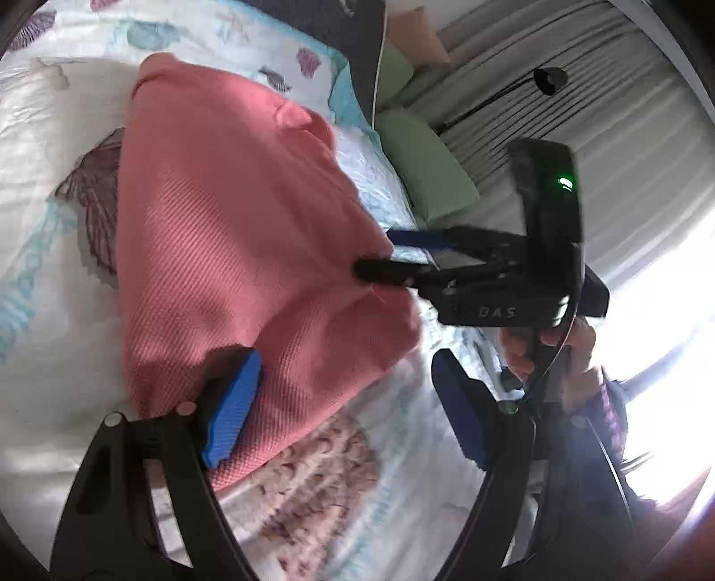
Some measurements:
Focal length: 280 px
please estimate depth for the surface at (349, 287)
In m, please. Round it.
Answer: Somewhere near 0.17 m.
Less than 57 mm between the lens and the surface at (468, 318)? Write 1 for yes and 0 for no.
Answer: 0
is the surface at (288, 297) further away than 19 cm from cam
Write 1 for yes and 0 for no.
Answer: 0
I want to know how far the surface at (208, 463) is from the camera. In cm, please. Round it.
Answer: The surface at (208, 463) sits about 5 cm away.
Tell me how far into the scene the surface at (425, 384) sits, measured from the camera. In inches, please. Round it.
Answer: Around 8 in.
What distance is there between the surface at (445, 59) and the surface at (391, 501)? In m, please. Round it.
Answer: Somewhere around 1.55 m.
